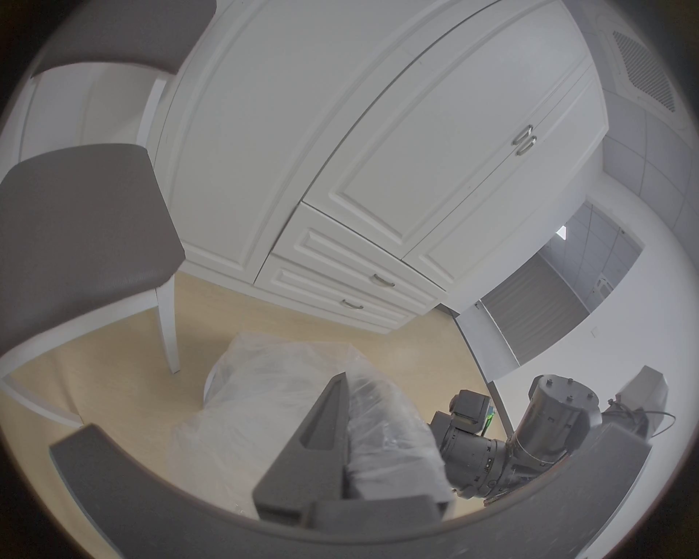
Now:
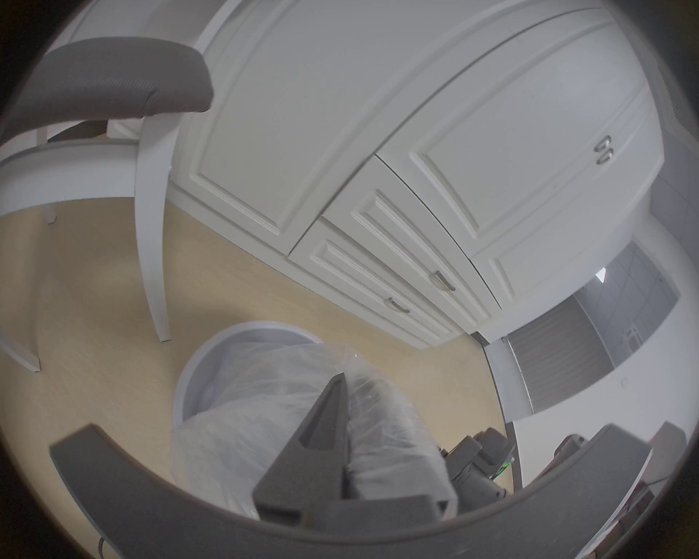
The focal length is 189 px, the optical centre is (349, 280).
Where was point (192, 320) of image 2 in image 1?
[192, 352]
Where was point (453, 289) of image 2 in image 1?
[393, 285]
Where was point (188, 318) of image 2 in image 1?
[189, 351]
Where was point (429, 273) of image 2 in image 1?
[369, 276]
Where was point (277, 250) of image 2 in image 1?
[244, 281]
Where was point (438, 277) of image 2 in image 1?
[376, 279]
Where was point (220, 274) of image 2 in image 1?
[204, 310]
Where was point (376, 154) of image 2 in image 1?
[302, 200]
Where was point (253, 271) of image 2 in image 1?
[229, 300]
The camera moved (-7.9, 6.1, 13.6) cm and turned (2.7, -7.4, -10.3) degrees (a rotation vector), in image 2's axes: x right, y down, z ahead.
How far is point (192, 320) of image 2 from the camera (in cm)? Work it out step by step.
Same point in image 1: (192, 352)
Lens distortion: too large to triangulate
Depth by eye ≈ 34.1 cm
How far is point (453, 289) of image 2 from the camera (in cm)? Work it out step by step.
Same point in image 1: (393, 285)
Lens distortion: too large to triangulate
Depth by eye ≈ 55.1 cm
